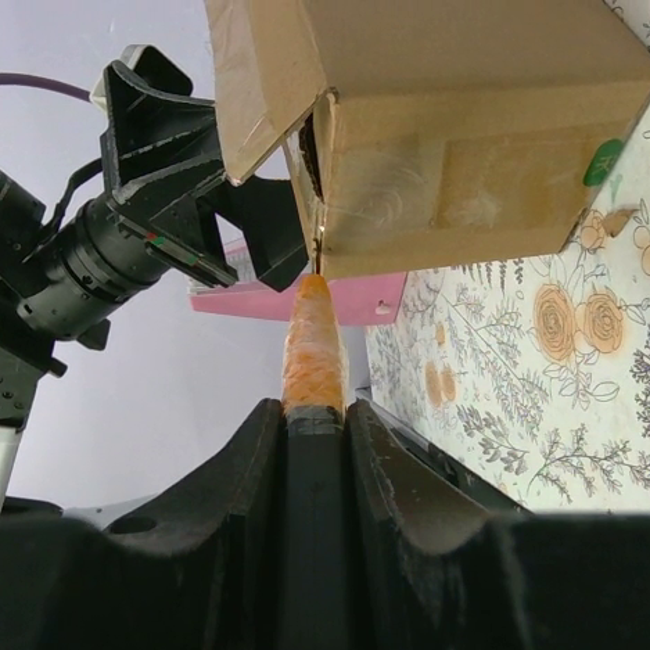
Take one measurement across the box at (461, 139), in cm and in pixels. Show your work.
Actual span ~ 15.1 cm
Edge pixels: (221, 139), (625, 139)
Span in pixels = 625 - 221 = 404 px
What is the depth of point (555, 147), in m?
0.22
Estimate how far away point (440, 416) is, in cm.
50.3
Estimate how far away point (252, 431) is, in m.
0.12
